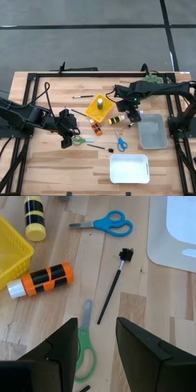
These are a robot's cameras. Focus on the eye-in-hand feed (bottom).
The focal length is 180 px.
The camera's distance to the green scissors located at (83, 348) comes out to 265 millimetres.
Taking the spot at (20, 320) as the reference, the spot at (139, 267) is farther away by 71 millimetres.
Measured in 3D, the distance from the green scissors located at (83, 348) to the spot at (184, 253) is 223 millimetres.
Measured from the camera, the spot at (141, 291) is 317 millimetres away.
Seen from the camera, the spot at (104, 265) lies at a depth of 321 millimetres.
The z-distance from the camera to the spot at (184, 253) is 298 millimetres.
In this image, the depth of the spot at (78, 254) is roughly 318 millimetres.
